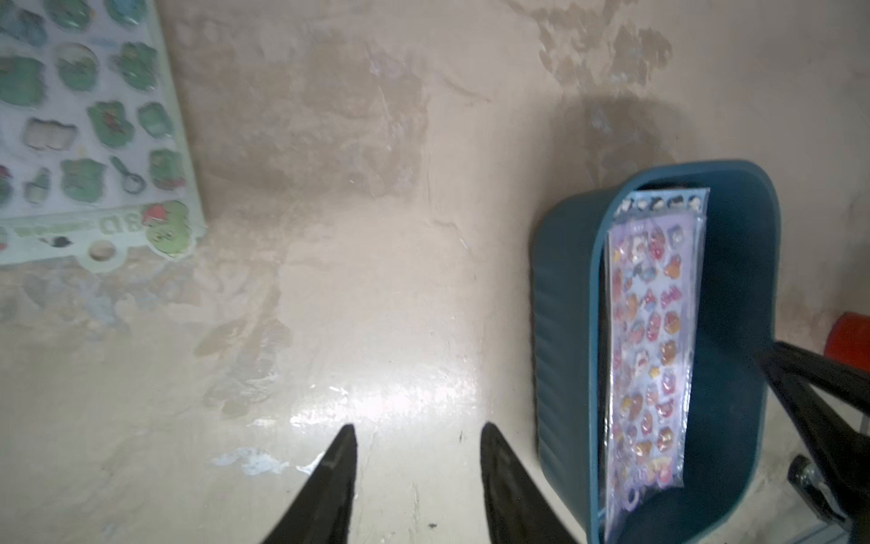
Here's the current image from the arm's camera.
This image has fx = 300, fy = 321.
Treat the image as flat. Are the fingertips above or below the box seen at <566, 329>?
below

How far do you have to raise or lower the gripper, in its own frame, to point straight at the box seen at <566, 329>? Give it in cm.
down 3.2

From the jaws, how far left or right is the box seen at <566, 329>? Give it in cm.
right 9.1

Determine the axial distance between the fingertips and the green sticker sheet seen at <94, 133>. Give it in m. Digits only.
0.089

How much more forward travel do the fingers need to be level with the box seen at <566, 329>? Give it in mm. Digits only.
90

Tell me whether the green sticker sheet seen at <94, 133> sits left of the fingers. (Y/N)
Y

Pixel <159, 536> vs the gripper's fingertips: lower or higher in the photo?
lower

